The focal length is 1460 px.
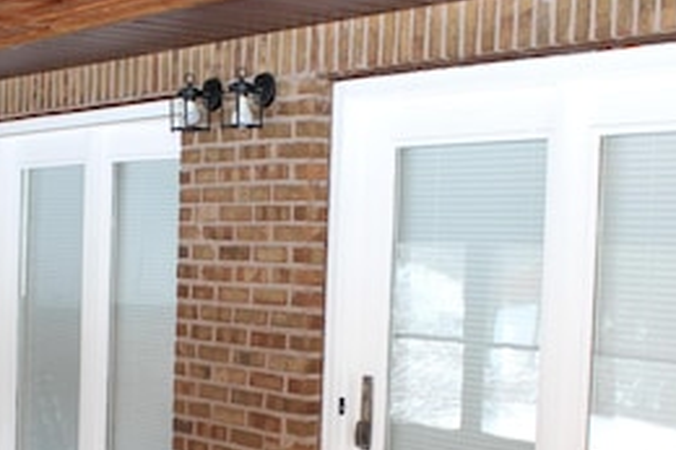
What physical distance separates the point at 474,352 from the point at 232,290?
3.49ft

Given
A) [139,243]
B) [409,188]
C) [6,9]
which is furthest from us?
[139,243]

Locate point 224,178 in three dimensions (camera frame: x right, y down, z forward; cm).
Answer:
(-41, -17, 528)

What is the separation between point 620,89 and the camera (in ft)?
13.5

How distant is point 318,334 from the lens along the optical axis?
485cm

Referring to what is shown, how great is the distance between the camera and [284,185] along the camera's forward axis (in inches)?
197

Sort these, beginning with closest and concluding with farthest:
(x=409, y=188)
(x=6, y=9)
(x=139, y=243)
(x=6, y=9)
(x=409, y=188)
(x=139, y=243)

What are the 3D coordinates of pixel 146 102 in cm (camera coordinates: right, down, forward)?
(-78, -50, 594)

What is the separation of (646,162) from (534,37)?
18.0 inches

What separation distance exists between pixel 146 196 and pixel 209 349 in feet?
3.26

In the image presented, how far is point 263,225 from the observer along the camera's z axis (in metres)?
5.08

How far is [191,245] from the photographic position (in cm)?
543

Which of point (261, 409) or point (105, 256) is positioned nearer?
point (261, 409)

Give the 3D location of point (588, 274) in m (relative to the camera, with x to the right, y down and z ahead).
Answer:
(0.70, 0.14, 4.16)

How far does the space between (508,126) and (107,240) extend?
2355 mm

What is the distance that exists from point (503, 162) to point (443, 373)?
0.69 m

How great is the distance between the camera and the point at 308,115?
4.93 metres

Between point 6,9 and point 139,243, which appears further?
point 139,243

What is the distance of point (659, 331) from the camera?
4010mm

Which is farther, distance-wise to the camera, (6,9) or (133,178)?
(133,178)

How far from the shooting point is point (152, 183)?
6017 millimetres

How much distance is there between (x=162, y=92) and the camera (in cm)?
558

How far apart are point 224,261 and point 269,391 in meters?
0.54
